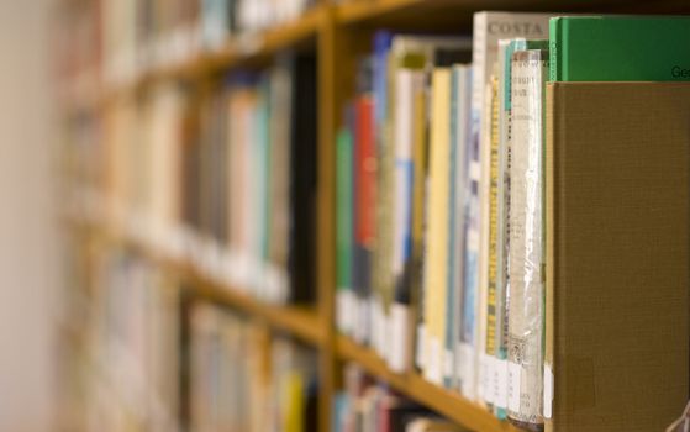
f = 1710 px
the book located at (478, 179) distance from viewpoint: 1.31 meters
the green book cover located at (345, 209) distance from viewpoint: 1.63 meters
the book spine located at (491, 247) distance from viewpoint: 1.27 meters
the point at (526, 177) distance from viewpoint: 1.21 meters
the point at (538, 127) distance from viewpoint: 1.19 meters
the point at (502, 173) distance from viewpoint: 1.25 meters
